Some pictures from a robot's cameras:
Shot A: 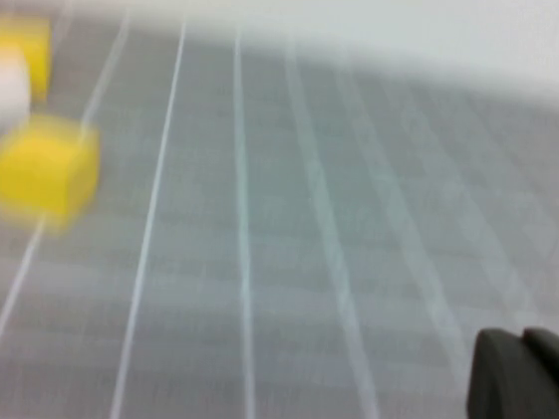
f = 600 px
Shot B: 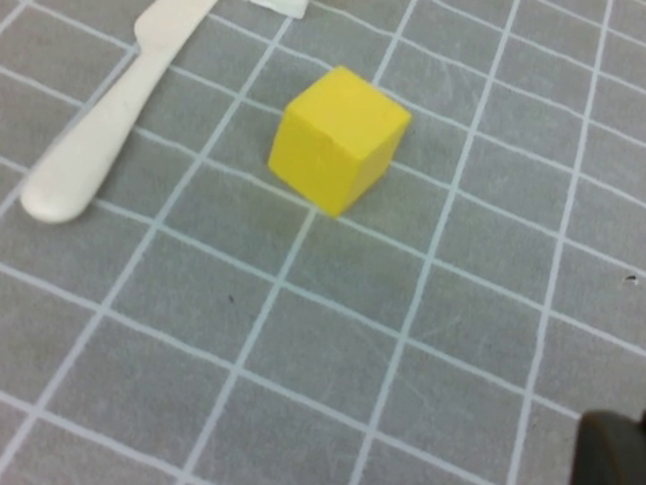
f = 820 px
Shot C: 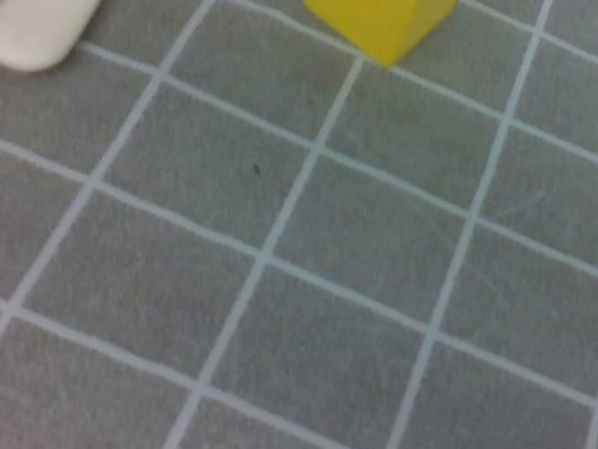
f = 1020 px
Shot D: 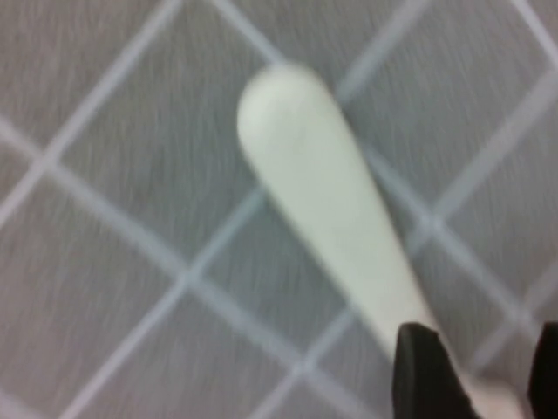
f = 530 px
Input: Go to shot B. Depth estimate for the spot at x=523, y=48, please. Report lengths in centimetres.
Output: About 41.1 cm
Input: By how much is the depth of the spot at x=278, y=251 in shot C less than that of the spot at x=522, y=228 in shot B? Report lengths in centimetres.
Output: 6.8 cm
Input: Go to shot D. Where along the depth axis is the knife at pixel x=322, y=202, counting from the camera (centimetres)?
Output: About 12.6 cm
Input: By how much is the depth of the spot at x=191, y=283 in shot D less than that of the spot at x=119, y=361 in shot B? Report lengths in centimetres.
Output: 13.3 cm
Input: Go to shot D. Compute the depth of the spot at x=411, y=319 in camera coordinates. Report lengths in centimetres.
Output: About 14.1 cm
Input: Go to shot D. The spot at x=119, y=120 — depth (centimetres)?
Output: About 11.4 cm
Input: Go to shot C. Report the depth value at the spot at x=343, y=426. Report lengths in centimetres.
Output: About 25.1 cm
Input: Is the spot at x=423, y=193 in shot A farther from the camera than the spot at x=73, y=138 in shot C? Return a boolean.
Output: True
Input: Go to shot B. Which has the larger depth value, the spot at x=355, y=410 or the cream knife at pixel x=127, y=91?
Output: The cream knife at pixel x=127, y=91
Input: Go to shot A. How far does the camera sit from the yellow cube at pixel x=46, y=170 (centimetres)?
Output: About 27.6 cm
